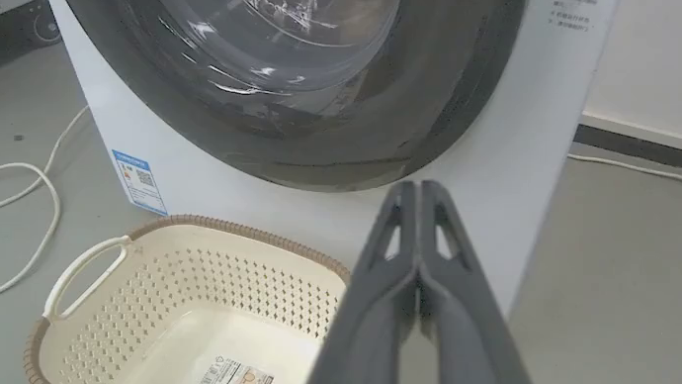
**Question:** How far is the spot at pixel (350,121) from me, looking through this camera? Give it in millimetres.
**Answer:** 438 mm.

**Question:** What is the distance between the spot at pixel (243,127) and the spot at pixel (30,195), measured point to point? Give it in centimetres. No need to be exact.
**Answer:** 59 cm.

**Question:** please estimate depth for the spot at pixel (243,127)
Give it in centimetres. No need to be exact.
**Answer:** 51 cm.

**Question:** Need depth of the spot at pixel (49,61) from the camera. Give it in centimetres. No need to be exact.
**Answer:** 129 cm.

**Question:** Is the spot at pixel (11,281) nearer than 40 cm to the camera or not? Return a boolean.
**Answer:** False

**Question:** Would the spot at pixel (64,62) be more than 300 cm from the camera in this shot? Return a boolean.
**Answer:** False

